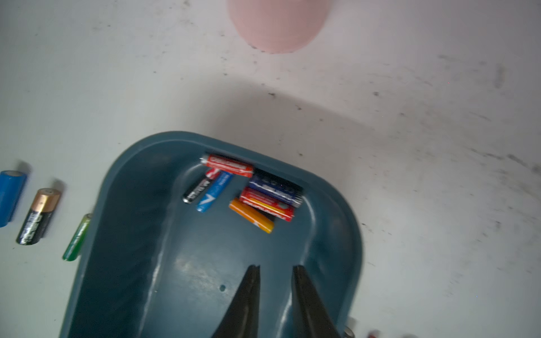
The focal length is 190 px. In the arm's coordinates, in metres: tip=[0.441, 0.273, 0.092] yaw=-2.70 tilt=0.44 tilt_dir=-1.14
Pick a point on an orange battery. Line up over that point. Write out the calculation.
Orange battery: at (251, 218)
Spot straight below the gripper: (271, 227)
Offset right in the image ~ -0.017 m
Offset up in the image ~ 0.008 m
Image right, in the arm's axes = (cos(yaw), sin(yaw)) = (cos(-2.70), sin(-2.70)) = (-0.904, -0.427)
Image up, in the arm's axes = (-sin(yaw), cos(yaw)) = (0.427, -0.904)
Move = offset right * image right + offset up * image up = -0.017 * (-0.904, -0.427) + 0.008 * (0.427, -0.904) = (0.019, 0.000) m
Target = tip + move = (0.441, 0.273) + (0.019, 0.000) = (0.460, 0.273) m
Distance to move = sqrt(0.019**2 + 0.000**2) = 0.019 m
Lined up before the move (within 0.02 m)? 0.019 < 0.02, so yes
